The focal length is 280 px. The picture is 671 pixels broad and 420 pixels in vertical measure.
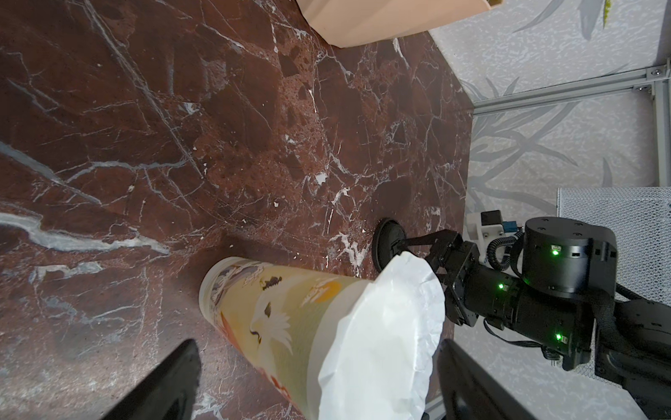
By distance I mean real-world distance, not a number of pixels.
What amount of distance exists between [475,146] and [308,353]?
89.7 cm

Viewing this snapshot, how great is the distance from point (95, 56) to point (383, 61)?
1.294 feet

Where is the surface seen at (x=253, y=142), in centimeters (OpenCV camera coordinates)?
(-8.5, -6.6, 28.4)

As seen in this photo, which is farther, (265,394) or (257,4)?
(265,394)

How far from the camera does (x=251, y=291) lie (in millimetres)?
201

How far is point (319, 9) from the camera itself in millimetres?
301

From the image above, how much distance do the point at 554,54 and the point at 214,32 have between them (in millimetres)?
759

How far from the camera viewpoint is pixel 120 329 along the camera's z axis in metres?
0.207

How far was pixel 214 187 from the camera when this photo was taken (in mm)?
256

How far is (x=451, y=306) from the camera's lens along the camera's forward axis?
39.3 cm

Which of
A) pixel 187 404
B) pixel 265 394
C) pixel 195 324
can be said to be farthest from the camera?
pixel 265 394

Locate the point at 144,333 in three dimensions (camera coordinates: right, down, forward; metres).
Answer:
(-0.151, 0.090, 0.219)

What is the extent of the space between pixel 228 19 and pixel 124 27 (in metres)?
0.093

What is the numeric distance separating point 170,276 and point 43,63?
16.2 cm

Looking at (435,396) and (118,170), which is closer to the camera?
(118,170)

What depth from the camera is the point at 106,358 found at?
201mm

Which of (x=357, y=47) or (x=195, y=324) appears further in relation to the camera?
(x=357, y=47)

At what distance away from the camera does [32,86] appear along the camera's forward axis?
16.1 cm

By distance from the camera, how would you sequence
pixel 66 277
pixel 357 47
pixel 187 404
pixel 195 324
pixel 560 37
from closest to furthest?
pixel 187 404, pixel 66 277, pixel 195 324, pixel 357 47, pixel 560 37

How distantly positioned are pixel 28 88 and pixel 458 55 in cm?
78.6

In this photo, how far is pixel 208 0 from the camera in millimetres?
240

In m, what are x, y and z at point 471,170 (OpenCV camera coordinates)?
(0.407, -0.115, 0.883)

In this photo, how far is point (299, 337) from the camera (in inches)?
6.07
